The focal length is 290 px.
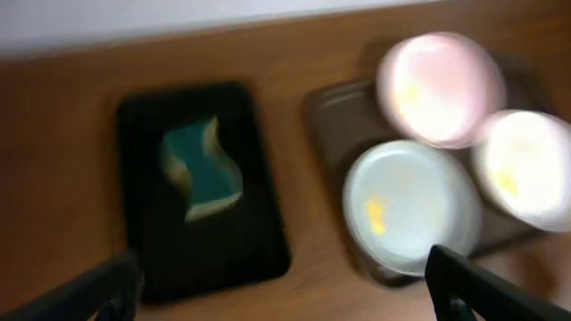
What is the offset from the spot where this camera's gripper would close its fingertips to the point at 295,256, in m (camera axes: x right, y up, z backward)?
(0.013, -0.094, -0.293)

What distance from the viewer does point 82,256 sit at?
36.2cm

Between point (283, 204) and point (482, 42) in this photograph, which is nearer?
point (283, 204)

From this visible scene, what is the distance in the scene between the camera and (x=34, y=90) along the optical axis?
0.416m

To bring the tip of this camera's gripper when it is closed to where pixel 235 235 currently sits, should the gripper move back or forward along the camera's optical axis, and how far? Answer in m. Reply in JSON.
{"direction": "forward", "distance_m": 0.291}

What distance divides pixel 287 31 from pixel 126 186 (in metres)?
0.346

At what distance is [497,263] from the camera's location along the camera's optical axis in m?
0.413

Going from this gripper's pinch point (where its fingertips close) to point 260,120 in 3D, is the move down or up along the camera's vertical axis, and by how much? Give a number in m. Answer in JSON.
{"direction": "up", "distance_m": 0.094}

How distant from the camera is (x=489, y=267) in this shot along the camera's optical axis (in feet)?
1.347

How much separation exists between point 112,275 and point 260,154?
34.2 centimetres

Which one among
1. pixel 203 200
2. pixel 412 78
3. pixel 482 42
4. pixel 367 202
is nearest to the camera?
pixel 203 200

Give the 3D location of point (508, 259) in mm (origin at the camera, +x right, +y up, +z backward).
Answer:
(324, -144, -417)

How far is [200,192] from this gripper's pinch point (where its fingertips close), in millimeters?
297

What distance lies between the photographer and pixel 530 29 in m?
0.546

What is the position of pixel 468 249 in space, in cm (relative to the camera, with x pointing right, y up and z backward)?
(26.1, -12.6, -41.1)

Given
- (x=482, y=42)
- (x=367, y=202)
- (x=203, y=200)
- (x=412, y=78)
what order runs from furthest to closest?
(x=482, y=42) → (x=412, y=78) → (x=367, y=202) → (x=203, y=200)

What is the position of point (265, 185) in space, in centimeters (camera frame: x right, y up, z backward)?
(-3.0, -3.5, -40.8)

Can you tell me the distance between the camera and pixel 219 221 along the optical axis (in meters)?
0.389

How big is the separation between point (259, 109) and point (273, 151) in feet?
0.230

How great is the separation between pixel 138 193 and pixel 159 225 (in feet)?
0.166

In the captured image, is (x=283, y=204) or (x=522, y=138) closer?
(x=283, y=204)

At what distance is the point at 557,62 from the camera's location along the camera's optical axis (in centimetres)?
53.0

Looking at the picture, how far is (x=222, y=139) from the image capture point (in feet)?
1.374

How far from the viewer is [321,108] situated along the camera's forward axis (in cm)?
45.2

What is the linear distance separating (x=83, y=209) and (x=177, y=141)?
0.500 feet

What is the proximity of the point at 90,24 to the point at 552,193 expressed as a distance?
0.753m

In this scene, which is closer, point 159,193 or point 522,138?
point 159,193
